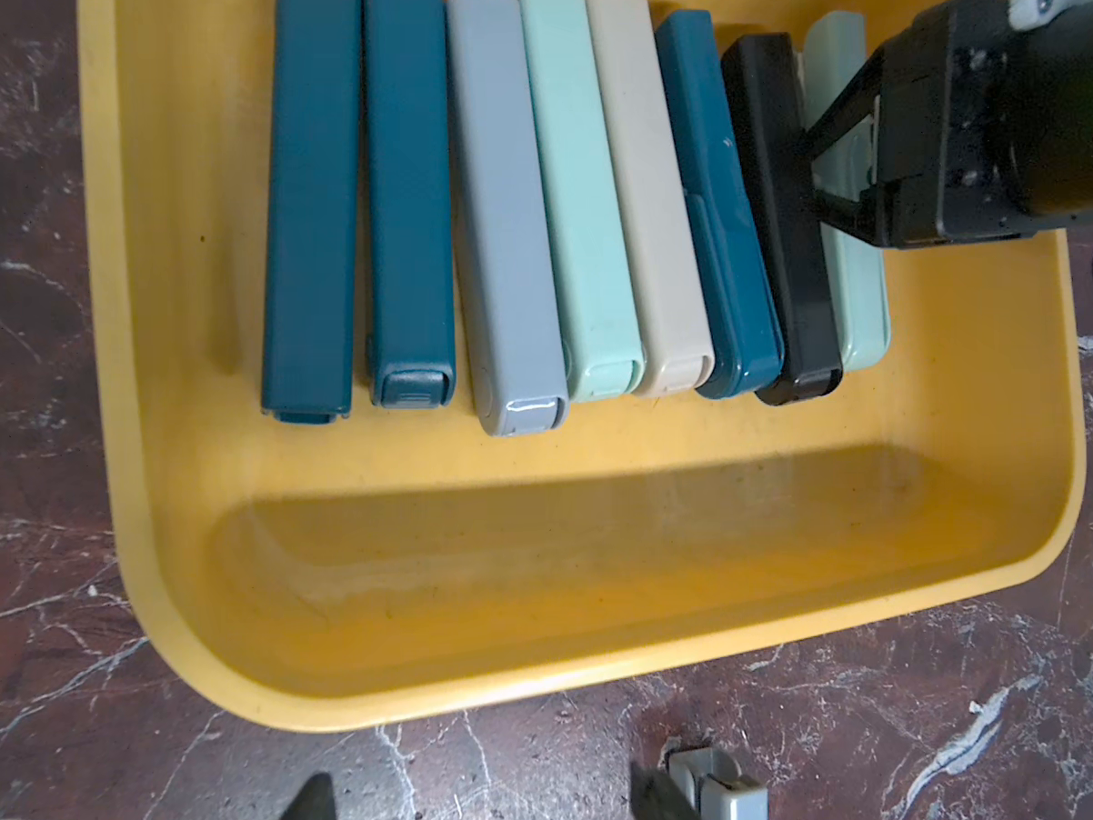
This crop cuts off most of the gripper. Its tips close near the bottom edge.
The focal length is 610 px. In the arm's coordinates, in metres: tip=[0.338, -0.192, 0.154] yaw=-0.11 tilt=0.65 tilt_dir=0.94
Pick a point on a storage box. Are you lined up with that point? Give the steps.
Storage box: at (466, 686)
Where the gripper would land if lowered vertically: (392, 681)
Offset right in the image ≈ 0.019 m
Offset up in the image ≈ -0.002 m
Image right, in the arm's axes = (cos(yaw), sin(yaw)) = (cos(-0.11), sin(-0.11)) = (0.994, -0.110)
Image up, in the arm's axes = (-sin(yaw), cos(yaw)) = (0.110, 0.994)
Move = offset right × image right + offset up × image up = 0.019 × (0.994, -0.110) + (-0.002) × (0.110, 0.994) = (0.019, -0.004) m
New position = tip + move = (0.338, -0.192) + (0.019, -0.004) = (0.357, -0.196) m
Distance to move = √(0.019² + (-0.004)²) = 0.019 m
Lined up (within 0.02 m)? 0.019 < 0.02, so yes
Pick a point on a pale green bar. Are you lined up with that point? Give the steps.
Pale green bar: at (862, 314)
Where the gripper would land if lowered vertically: (392, 681)
Offset right in the image ≈ 0.203 m
Offset up in the image ≈ 0.117 m
Image right, in the arm's axes = (cos(yaw), sin(yaw)) = (cos(-0.11), sin(-0.11)) = (0.994, -0.110)
Image up, in the arm's axes = (-sin(yaw), cos(yaw)) = (0.110, 0.994)
Move = offset right × image right + offset up × image up = 0.203 × (0.994, -0.110) + 0.117 × (0.110, 0.994) = (0.215, 0.094) m
New position = tip + move = (0.338, -0.192) + (0.215, 0.094) = (0.553, -0.098) m
Distance to move = √(0.215² + 0.094²) = 0.235 m
Lined up (within 0.02 m)? 0.235 ≥ 0.02, so no
